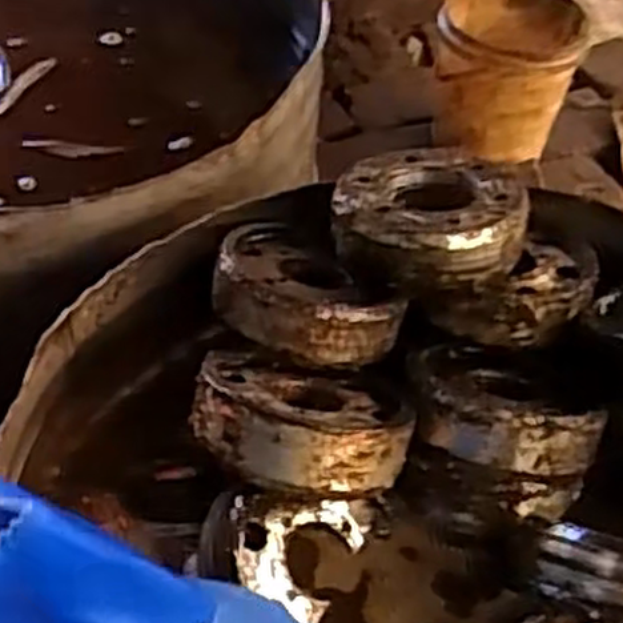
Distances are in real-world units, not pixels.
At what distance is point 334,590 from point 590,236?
296mm

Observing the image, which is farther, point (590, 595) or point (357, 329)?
point (357, 329)

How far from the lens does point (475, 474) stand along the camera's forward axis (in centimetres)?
57.0

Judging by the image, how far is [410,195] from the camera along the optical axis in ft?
2.16

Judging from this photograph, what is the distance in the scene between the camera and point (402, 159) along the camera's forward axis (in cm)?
66.0

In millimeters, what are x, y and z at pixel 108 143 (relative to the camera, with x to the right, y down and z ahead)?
(-163, -133, 822)

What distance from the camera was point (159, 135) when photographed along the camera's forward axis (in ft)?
2.71

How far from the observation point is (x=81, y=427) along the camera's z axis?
644 millimetres

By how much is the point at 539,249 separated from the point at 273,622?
0.32 m

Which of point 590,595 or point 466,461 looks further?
point 466,461

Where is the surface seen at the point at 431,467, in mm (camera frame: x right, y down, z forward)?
(68, 89, 577)

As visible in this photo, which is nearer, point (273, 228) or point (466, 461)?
point (466, 461)

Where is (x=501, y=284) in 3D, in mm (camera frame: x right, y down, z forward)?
(114, -15, 623)

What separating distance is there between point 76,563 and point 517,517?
0.975ft

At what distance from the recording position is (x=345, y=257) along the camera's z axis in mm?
645

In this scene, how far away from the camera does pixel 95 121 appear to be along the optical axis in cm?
83.3

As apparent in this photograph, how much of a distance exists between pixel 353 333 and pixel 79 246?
0.683 feet

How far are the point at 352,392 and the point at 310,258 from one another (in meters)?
0.10

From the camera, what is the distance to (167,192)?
0.69 meters

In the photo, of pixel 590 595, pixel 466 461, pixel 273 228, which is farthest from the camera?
pixel 273 228

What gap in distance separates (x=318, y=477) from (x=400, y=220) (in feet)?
0.55

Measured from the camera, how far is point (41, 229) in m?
0.66

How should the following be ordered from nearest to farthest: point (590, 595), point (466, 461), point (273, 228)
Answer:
point (590, 595)
point (466, 461)
point (273, 228)
